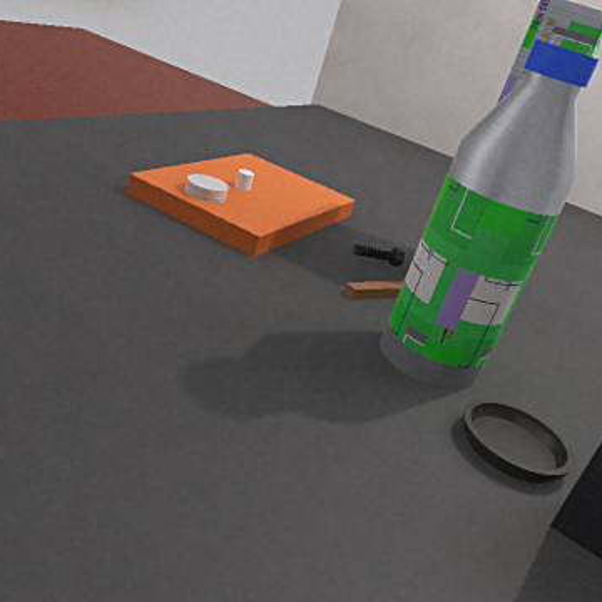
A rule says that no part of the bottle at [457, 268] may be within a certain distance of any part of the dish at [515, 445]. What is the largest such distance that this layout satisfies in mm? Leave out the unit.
19
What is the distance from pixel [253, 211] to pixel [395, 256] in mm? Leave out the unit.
111
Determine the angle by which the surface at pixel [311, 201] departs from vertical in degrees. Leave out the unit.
90
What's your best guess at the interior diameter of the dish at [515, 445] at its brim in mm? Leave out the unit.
48
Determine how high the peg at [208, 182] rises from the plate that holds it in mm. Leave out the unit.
9
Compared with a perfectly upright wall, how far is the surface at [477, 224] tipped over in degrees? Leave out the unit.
0
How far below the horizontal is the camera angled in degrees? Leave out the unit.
25
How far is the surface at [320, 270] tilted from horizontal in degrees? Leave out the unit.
0
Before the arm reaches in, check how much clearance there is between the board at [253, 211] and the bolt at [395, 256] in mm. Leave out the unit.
38
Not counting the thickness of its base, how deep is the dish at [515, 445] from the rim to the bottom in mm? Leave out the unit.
7
